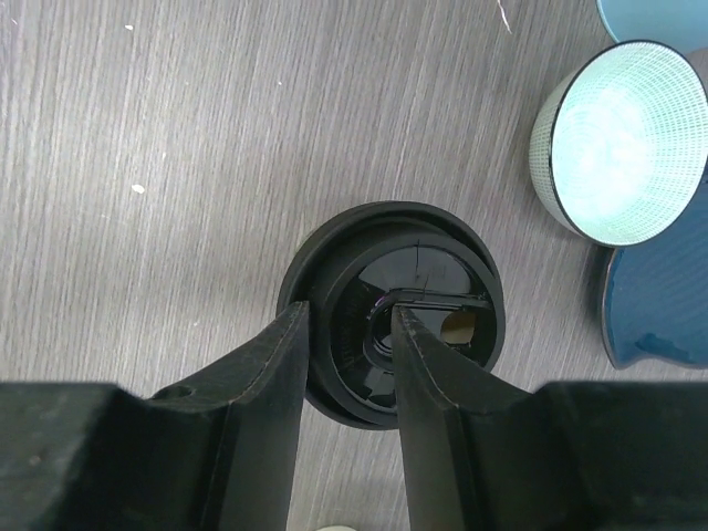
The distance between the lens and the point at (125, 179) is 0.230 m.
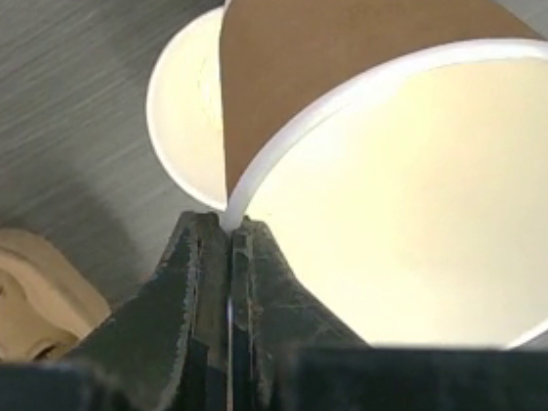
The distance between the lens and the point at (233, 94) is 0.164 m.
